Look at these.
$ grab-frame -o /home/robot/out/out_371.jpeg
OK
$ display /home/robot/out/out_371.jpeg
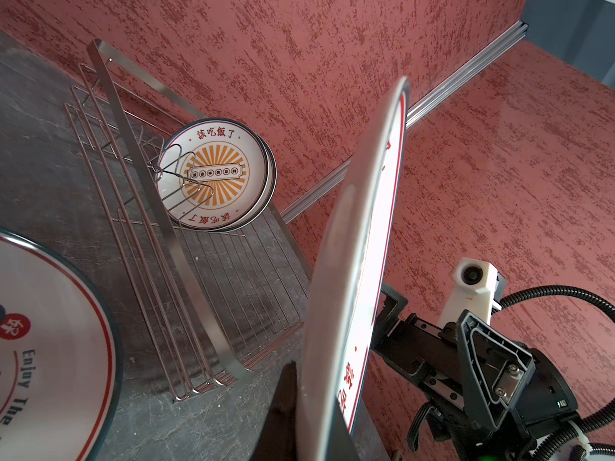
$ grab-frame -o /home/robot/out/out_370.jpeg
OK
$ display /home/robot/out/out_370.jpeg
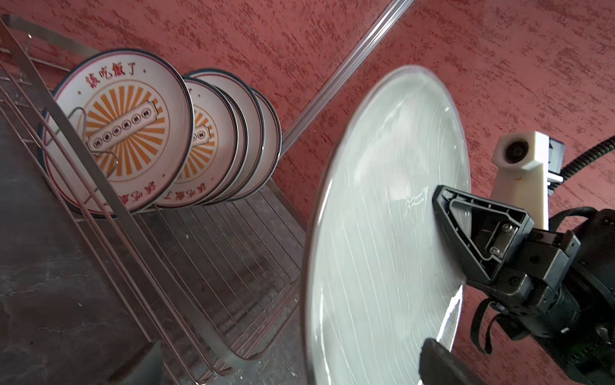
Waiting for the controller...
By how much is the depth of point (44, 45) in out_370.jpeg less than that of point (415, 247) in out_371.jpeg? 40.6 cm
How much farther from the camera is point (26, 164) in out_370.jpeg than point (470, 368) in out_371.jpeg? 9.1 cm
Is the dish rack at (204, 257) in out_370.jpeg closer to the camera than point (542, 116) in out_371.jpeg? yep
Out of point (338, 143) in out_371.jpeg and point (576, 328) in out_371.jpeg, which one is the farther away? point (338, 143) in out_371.jpeg
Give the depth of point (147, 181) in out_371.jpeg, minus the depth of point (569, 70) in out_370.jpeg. -41.0 cm
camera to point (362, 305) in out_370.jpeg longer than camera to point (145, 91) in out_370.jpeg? nope
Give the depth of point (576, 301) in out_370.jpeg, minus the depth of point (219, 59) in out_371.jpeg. -24.1 cm
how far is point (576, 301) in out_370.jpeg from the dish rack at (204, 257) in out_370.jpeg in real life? ~43.5 cm
